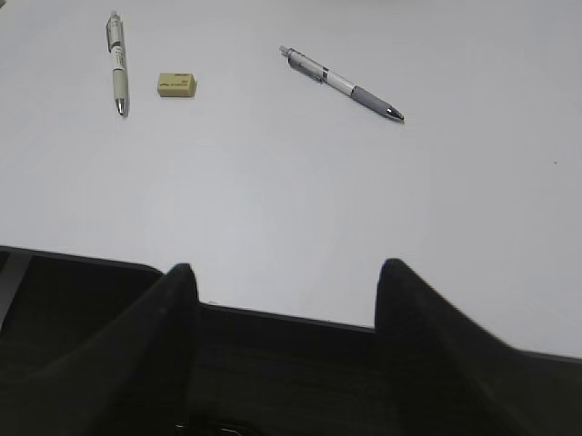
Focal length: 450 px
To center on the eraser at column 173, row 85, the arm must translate left.
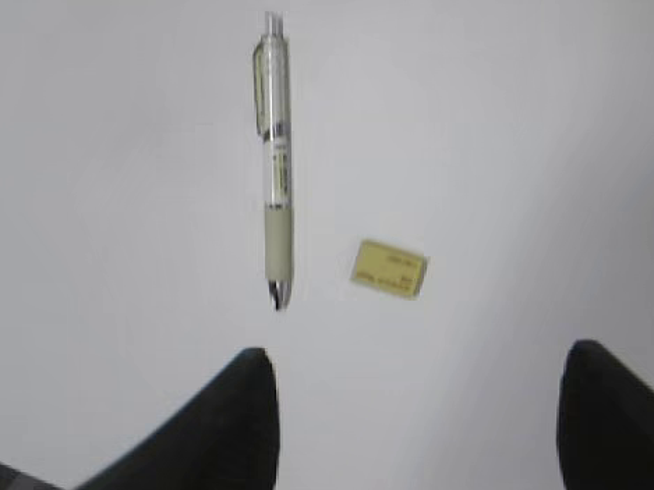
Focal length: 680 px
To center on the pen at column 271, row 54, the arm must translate left.
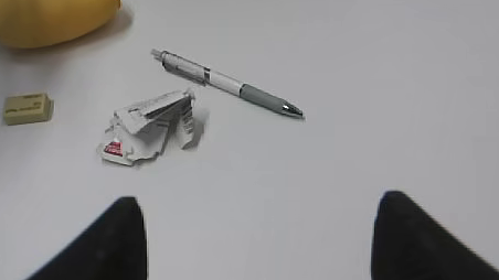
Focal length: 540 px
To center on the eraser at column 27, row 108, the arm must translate left.
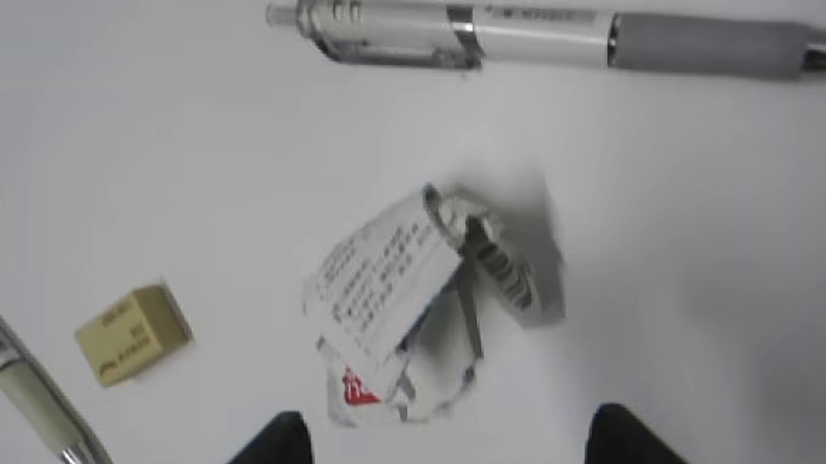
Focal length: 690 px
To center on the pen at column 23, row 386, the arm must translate left.
